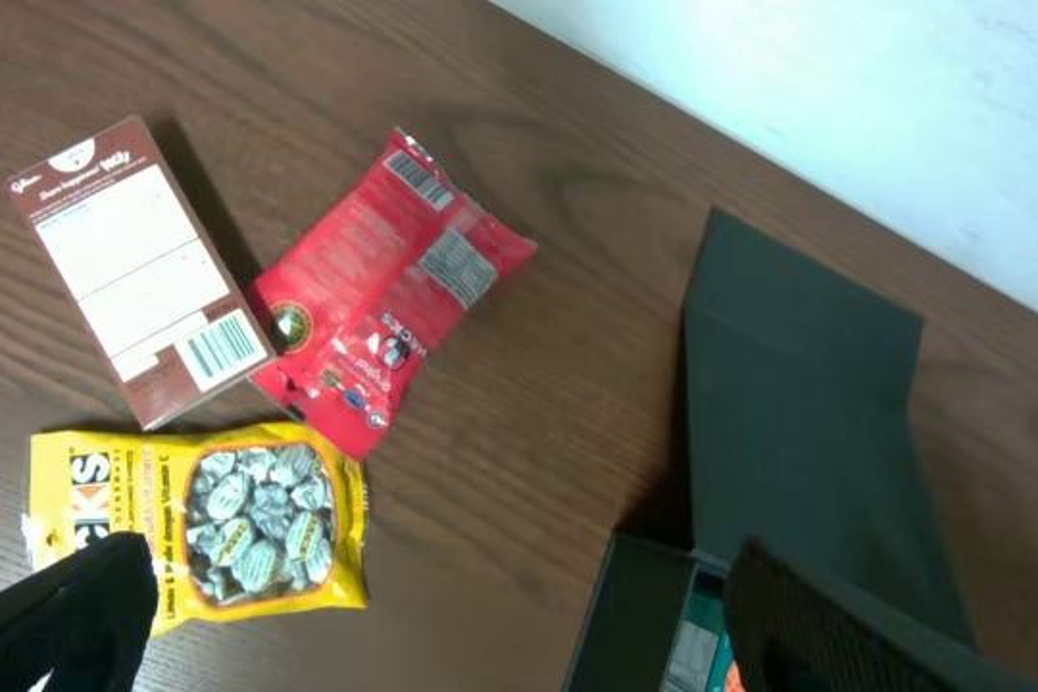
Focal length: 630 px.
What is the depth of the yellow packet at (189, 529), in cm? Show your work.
Real span ≈ 16.9 cm
Edge pixels: (27, 536), (364, 523)
Span in the image = √((364 − 27)² + (536 − 523)²) = 337 px
Depth = focal length × real span / span in the image = 630 × 16.9 / 337 = 31.6 cm
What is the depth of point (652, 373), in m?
0.420
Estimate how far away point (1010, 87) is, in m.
0.375
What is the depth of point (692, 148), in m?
0.451
